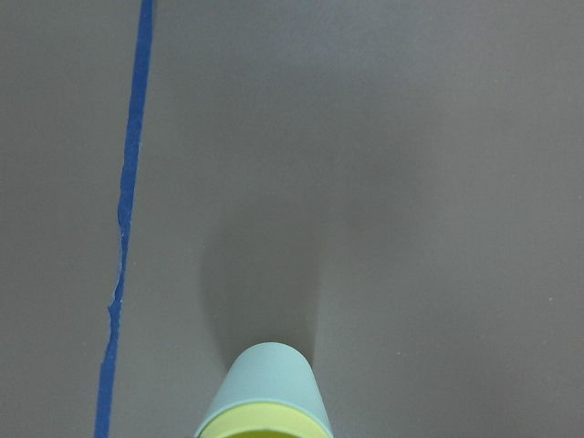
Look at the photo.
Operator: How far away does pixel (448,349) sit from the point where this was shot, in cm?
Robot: 30.2 cm.
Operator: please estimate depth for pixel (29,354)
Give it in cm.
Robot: 29.0 cm.
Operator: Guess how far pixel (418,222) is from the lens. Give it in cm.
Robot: 29.3 cm.
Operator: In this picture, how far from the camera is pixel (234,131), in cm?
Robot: 28.2 cm.
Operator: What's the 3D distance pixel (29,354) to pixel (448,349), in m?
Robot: 0.293 m.
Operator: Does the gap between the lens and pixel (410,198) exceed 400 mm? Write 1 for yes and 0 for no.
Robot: 0
